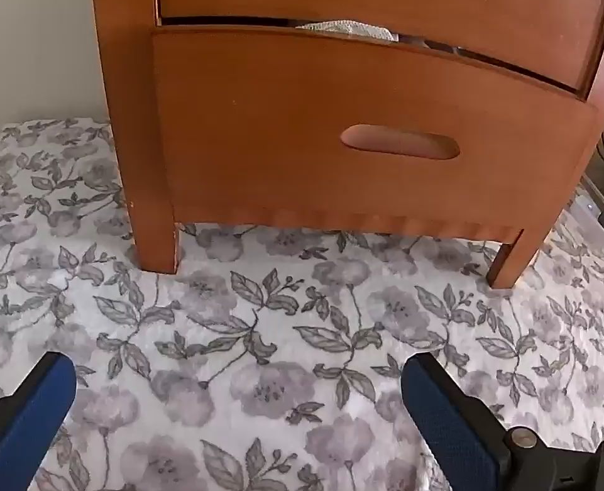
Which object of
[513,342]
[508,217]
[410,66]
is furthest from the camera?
[513,342]

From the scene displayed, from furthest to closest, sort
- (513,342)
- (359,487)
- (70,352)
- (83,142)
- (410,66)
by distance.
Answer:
(83,142) → (513,342) → (70,352) → (359,487) → (410,66)

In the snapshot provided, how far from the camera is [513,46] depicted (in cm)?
25.4

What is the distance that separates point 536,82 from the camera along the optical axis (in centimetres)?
25.0

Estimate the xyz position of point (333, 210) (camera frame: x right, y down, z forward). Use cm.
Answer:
(2.8, -3.0, 33.7)

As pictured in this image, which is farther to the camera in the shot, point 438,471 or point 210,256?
point 210,256

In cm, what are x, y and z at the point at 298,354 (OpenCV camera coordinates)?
(-0.1, 10.5, 36.2)

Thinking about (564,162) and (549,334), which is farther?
(549,334)

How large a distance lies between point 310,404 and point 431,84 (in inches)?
11.05

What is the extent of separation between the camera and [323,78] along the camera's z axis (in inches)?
9.76

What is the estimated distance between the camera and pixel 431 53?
0.237 meters

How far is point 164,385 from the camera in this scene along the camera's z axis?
1.035ft

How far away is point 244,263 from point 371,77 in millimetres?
256

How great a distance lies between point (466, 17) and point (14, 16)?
28.98 inches

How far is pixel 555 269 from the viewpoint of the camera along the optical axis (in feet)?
1.651

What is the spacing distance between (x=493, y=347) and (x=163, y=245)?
386mm

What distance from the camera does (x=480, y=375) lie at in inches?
14.53

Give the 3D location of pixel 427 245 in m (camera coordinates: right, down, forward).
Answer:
(0.168, 0.000, 0.495)

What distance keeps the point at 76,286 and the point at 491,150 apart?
435mm

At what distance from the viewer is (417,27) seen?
9.72 inches

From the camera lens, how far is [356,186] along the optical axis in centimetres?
31.7

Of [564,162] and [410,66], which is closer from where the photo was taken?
[410,66]

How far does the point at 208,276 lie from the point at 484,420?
36.4 cm
